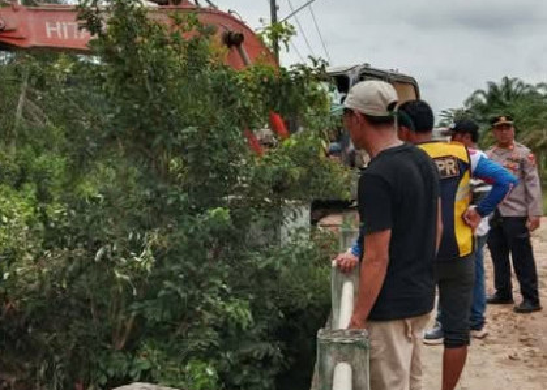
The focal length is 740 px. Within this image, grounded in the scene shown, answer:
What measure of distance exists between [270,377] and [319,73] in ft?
6.63

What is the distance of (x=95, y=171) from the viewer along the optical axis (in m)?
4.27

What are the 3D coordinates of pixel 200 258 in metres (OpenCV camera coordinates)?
(-0.40, 0.35, 4.09)

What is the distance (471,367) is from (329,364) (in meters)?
3.40

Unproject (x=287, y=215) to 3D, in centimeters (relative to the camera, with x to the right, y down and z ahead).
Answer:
(9, 14, 480)

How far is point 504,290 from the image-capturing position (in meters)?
7.53

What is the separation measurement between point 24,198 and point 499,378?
15.9 ft

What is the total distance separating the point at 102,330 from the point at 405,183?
199 centimetres

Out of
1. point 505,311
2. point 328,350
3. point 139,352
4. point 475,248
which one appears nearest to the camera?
point 328,350

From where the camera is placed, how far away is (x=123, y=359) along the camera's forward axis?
12.7ft

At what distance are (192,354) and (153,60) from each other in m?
1.65

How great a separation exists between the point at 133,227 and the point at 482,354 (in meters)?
3.08

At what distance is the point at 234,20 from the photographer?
245 inches

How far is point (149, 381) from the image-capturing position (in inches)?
145

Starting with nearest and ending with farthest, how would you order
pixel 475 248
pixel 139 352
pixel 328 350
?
1. pixel 328 350
2. pixel 139 352
3. pixel 475 248

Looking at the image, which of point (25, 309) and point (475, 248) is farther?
point (475, 248)

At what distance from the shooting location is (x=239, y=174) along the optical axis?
447 cm

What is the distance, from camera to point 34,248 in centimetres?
426

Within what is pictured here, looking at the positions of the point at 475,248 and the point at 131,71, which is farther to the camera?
the point at 475,248

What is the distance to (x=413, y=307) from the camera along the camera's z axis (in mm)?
3049

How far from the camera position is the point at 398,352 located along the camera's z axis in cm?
303

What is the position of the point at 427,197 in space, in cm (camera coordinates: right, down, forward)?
(64, 1, 306)
